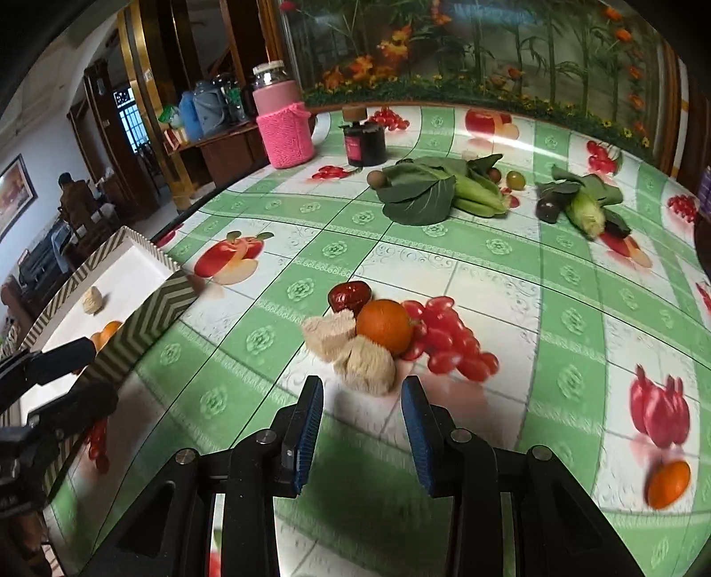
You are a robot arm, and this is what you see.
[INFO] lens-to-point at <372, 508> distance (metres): 0.10
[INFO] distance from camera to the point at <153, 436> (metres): 0.13
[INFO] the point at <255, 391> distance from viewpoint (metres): 0.15
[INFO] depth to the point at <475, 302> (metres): 0.17
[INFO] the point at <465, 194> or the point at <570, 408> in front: point at <570, 408>
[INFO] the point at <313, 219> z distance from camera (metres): 0.26
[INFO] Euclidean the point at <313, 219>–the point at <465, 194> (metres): 0.15
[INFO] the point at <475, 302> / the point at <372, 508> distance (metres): 0.14
